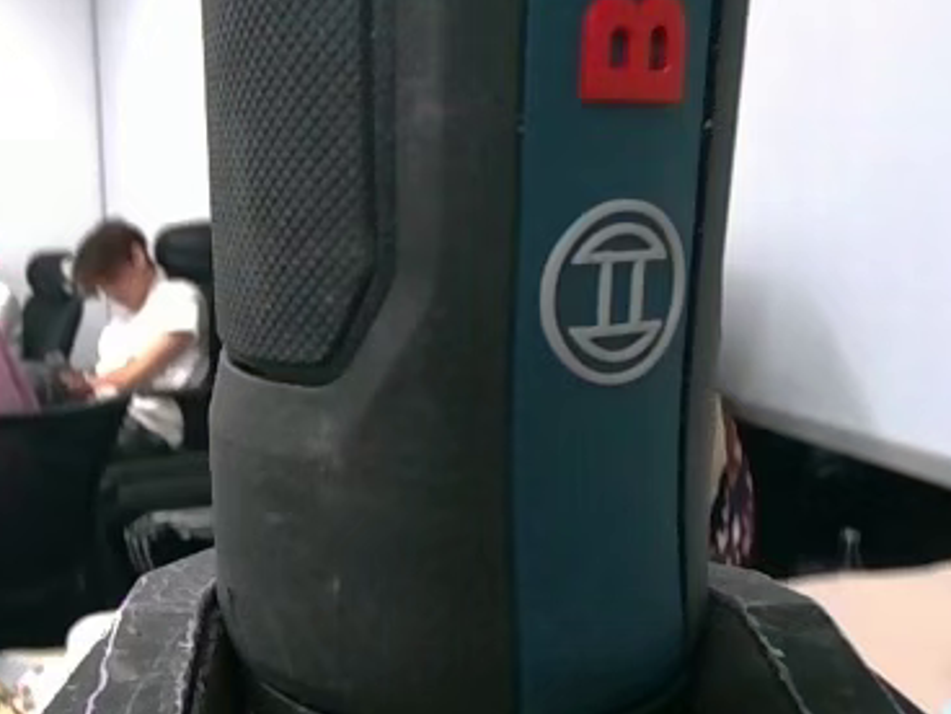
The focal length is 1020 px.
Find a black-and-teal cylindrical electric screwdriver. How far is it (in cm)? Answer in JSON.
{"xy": [474, 50], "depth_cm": 5.8}
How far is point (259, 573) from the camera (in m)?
0.071
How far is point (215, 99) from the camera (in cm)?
6.7
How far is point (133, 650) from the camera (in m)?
0.071
